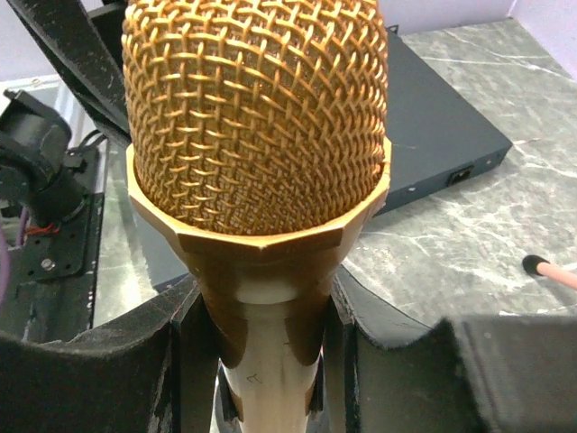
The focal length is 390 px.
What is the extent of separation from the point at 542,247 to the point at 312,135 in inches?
18.49

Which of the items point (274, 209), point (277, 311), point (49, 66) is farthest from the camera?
point (49, 66)

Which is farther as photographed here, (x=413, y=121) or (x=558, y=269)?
(x=413, y=121)

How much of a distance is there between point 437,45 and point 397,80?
18.7 cm

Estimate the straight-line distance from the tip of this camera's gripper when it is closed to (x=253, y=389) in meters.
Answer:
0.047

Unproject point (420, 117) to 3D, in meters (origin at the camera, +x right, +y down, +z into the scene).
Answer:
(0.168, -0.126, 0.497)

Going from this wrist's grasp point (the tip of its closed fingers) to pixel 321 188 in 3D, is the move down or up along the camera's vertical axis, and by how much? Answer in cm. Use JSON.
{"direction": "up", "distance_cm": 2.3}

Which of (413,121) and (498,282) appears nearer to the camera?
(498,282)

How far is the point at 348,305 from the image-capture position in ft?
0.306

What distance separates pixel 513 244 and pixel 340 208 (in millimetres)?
442

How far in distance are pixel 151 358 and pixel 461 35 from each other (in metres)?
0.765

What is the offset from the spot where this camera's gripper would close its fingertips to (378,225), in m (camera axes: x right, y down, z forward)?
(0.111, -0.008, 0.311)

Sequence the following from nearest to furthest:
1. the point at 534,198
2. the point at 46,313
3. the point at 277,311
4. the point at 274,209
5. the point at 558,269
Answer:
the point at 274,209 → the point at 277,311 → the point at 558,269 → the point at 46,313 → the point at 534,198

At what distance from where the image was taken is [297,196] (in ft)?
0.221

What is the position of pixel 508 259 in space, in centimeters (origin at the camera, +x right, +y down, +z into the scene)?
(24.3, 4.7, 43.0)

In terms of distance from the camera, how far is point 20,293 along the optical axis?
42.3cm

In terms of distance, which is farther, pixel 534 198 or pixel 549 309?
pixel 534 198

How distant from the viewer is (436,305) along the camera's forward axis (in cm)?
40.3

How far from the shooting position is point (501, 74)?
60.8cm

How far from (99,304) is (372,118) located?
1.399 ft

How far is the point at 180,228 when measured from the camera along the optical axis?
7.0 centimetres

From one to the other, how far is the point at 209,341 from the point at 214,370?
0.012m

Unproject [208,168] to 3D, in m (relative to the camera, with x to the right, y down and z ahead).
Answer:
(-0.013, -0.008, 0.064)

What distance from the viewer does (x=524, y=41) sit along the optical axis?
654 mm

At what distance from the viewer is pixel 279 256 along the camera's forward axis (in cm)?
7.1

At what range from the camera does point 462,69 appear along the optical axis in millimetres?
617

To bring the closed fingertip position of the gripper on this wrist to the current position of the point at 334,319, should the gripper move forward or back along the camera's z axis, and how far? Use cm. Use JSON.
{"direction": "back", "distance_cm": 5.9}
